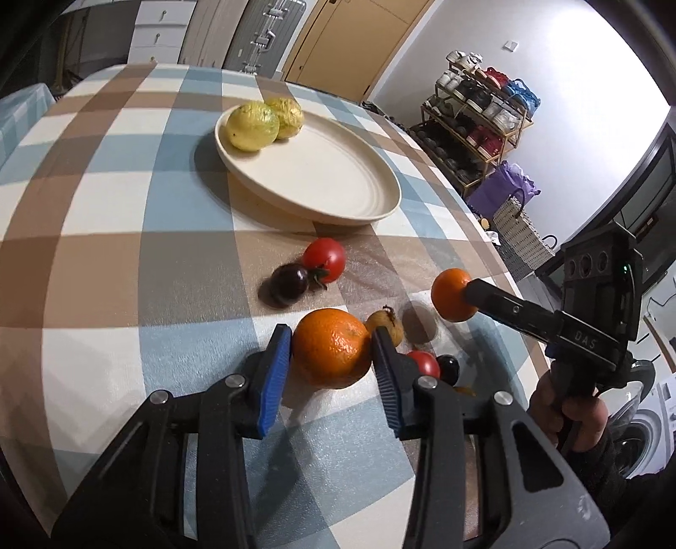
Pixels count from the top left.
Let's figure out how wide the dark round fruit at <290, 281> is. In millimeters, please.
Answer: 21 mm
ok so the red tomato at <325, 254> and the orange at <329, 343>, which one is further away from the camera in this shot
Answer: The red tomato
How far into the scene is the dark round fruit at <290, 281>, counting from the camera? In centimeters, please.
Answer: 14.6 cm
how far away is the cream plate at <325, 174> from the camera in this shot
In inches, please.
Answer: 10.3 in
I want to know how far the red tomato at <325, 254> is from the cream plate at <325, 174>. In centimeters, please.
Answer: 13.1 cm
